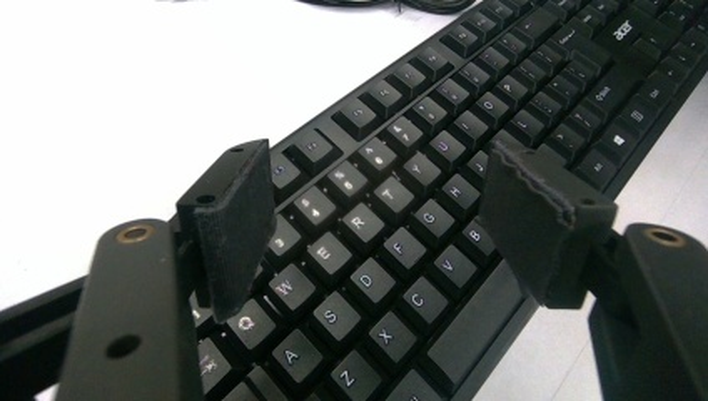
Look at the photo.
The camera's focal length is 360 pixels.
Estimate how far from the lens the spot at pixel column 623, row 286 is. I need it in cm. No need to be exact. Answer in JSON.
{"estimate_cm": 7}

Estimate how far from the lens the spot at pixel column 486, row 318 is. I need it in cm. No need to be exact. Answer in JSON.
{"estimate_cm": 14}

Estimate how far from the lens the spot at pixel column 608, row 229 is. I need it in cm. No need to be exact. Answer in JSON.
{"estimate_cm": 7}

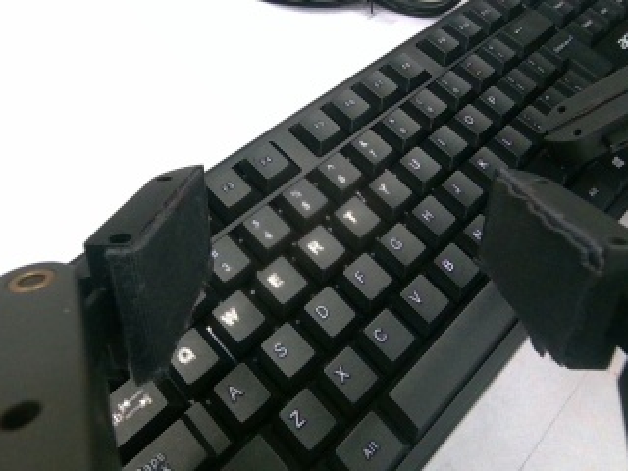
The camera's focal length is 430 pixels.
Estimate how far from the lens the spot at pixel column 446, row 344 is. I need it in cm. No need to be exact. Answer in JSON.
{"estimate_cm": 14}

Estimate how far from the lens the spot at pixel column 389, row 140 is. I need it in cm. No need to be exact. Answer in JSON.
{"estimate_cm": 18}

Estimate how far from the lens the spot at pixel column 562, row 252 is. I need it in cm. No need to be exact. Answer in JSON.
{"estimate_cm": 8}

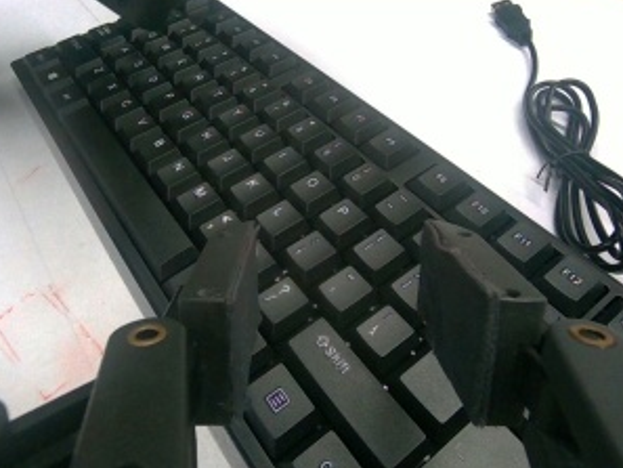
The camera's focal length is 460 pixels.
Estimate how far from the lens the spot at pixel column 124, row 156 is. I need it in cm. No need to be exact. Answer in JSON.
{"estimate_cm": 20}

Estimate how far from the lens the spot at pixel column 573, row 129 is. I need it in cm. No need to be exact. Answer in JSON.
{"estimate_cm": 22}

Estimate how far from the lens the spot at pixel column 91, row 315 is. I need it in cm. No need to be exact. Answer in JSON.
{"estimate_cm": 17}

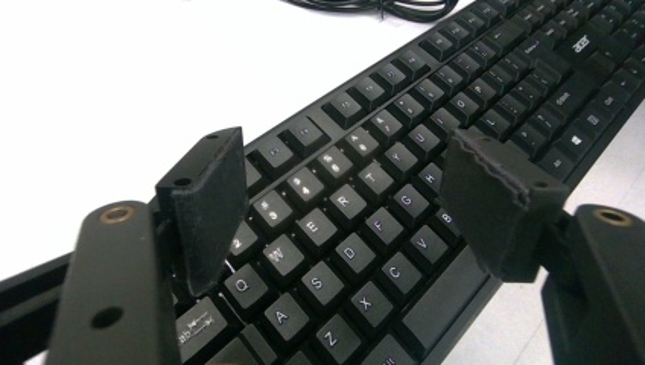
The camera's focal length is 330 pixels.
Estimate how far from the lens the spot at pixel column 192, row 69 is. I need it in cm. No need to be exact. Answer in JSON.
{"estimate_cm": 20}

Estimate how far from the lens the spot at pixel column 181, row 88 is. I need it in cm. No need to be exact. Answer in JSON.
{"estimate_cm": 19}

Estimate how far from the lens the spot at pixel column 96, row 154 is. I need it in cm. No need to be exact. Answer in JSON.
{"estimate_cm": 17}

